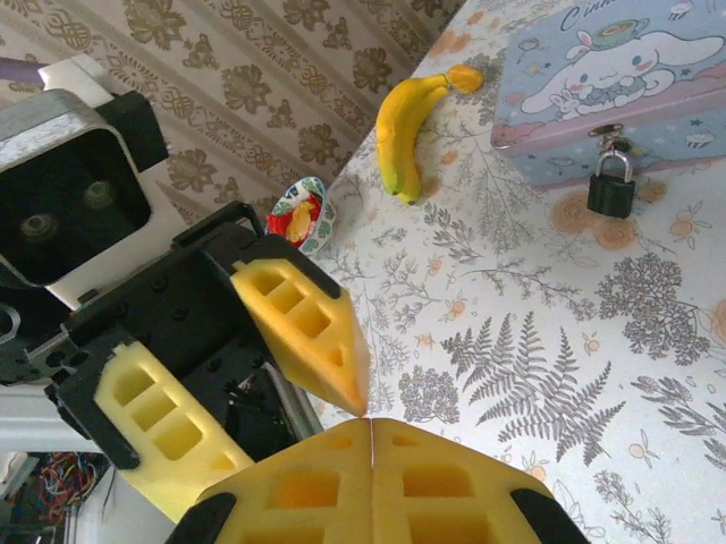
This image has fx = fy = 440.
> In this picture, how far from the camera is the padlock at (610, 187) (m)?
0.329 meters
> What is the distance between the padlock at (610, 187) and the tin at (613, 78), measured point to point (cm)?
7.6 centimeters
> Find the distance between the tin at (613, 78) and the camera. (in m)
0.309 meters
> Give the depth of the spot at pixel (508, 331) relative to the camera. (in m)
0.371 meters
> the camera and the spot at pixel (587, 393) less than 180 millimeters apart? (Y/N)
N
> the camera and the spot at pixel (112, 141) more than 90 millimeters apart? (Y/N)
Y
